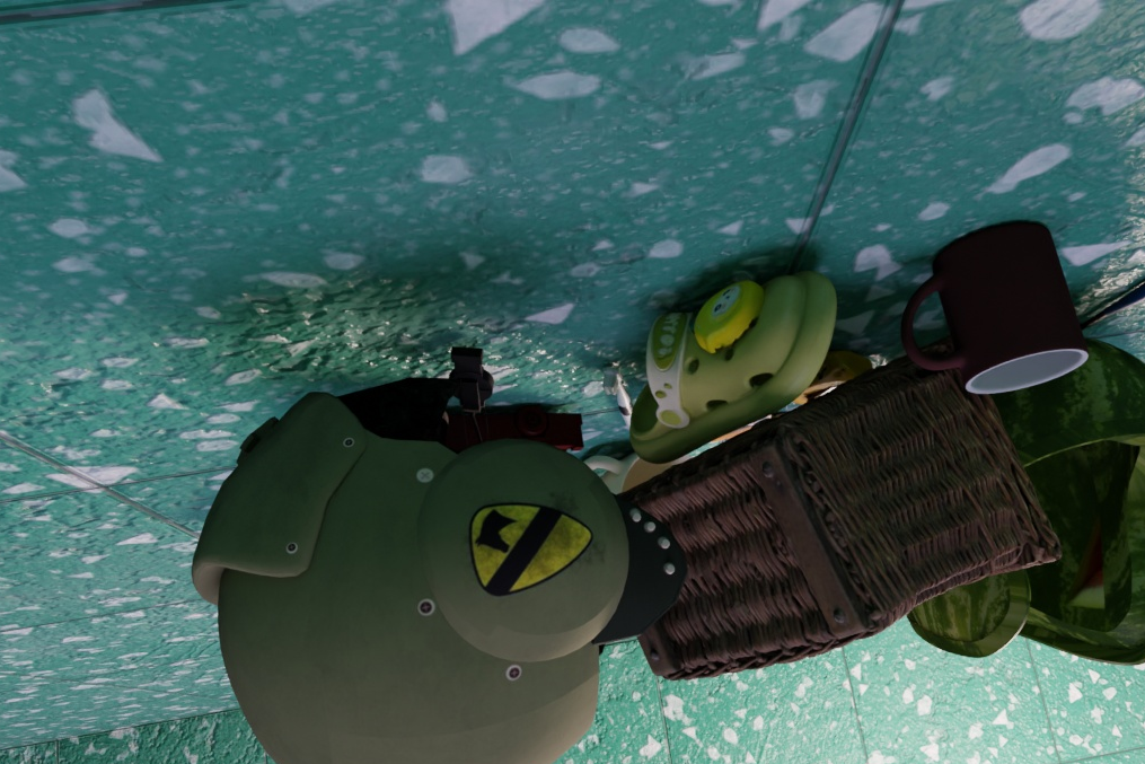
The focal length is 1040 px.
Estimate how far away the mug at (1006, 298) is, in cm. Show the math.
Edge pixels: (902, 341), (1068, 287)
True size ≈ 10.6 cm
Size in pixels = √((1068 − 902)² + (341 − 287)²) = 175 px
Depth = focal length × true size / size in pixels = 1040 × 10.6 / 175 = 63.0 cm
